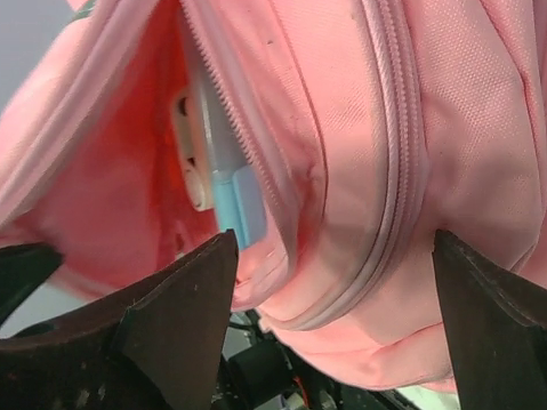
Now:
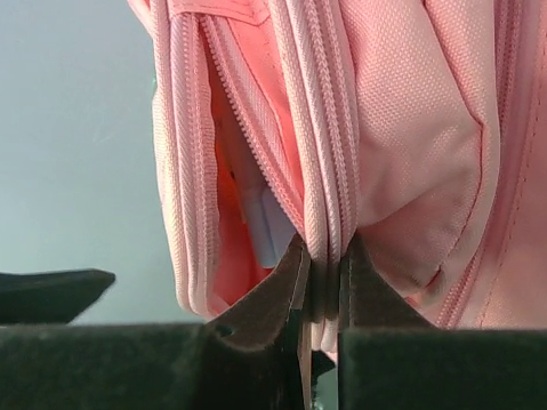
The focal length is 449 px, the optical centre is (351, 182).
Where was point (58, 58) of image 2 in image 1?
out of view
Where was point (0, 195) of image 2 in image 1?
out of view
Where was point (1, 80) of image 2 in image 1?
out of view
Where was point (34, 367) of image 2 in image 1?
on the gripper
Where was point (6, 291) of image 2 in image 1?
out of view
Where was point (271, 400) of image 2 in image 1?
on the gripper
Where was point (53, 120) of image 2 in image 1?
out of view
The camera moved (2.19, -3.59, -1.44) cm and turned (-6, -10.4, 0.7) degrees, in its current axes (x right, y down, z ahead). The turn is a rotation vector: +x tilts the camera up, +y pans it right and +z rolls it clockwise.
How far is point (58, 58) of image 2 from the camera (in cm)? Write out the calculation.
Match in image 1: out of view, so can't triangulate
Estimated depth ≈ 56.8 cm
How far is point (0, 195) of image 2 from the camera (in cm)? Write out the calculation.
Match in image 1: out of view, so can't triangulate
Estimated depth ≈ 58.4 cm
